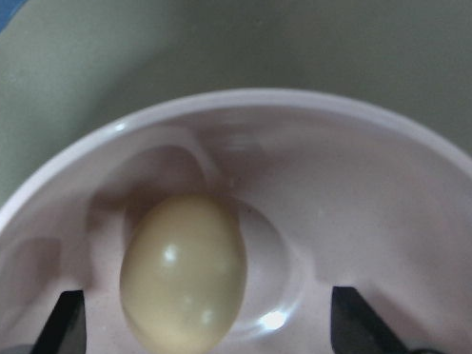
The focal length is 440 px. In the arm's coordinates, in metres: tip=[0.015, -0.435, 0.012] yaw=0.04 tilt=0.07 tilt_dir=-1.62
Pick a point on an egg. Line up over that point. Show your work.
Egg: at (184, 265)
Where the gripper would land: (205, 304)
Error right in the picture ≈ -0.008 m
Error up in the picture ≈ 0.023 m
Picture right, in the arm's axes = (cos(yaw), sin(yaw)) = (cos(0.04), sin(0.04)) = (0.999, 0.040)
Picture up, in the arm's axes = (-sin(yaw), cos(yaw)) = (-0.040, 0.999)
Move = error right × picture right + error up × picture up = -0.008 × (0.999, 0.040) + 0.023 × (-0.040, 0.999) = (-0.009, 0.023) m
Goal = tip + move = (0.015, -0.435) + (-0.009, 0.023) = (0.006, -0.412) m
Length of the move = √((-0.009)² + 0.023²) = 0.025 m
Already lined up (within 0.02 m)? 0.025 ≥ 0.02, so no
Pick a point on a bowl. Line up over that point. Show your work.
Bowl: at (346, 194)
Where the gripper would land: (205, 304)
Error right in the picture ≈ 0.050 m
Error up in the picture ≈ 0.039 m
Picture right, in the arm's axes = (cos(yaw), sin(yaw)) = (cos(0.04), sin(0.04)) = (0.999, 0.040)
Picture up, in the arm's axes = (-sin(yaw), cos(yaw)) = (-0.040, 0.999)
Move = error right × picture right + error up × picture up = 0.050 × (0.999, 0.040) + 0.039 × (-0.040, 0.999) = (0.048, 0.041) m
Goal = tip + move = (0.015, -0.435) + (0.048, 0.041) = (0.063, -0.394) m
Length of the move = √(0.048² + 0.041²) = 0.063 m
Already lined up (within 0.02 m)? 0.063 ≥ 0.02, so no
